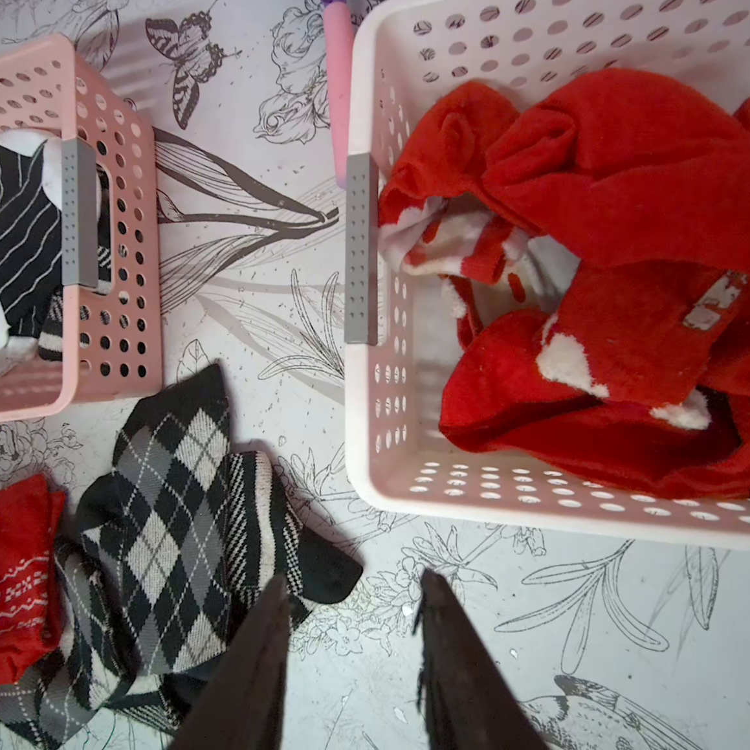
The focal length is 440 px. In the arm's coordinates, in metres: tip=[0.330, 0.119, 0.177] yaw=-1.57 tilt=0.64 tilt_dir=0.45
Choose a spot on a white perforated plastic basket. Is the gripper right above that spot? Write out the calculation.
White perforated plastic basket: pixel (369, 431)
Spot straight below the gripper: (420, 514)
Error right in the image: about -0.021 m
Error up in the image: about 0.029 m
Image right, in the arm's axes = (cos(yaw), sin(yaw)) = (cos(-1.57), sin(-1.57)) = (0.001, -1.000)
Image up, in the arm's axes = (-sin(yaw), cos(yaw)) = (1.000, 0.001)
Move = error right * image right + error up * image up = -0.021 * (0.001, -1.000) + 0.029 * (1.000, 0.001) = (0.029, 0.021) m
New position = tip + move = (0.330, 0.119) + (0.029, 0.021) = (0.359, 0.140) m
Length of the move = sqrt(0.029^2 + 0.021^2) = 0.036 m
Lined up (within 0.02 m)? 0.036 >= 0.02, so no
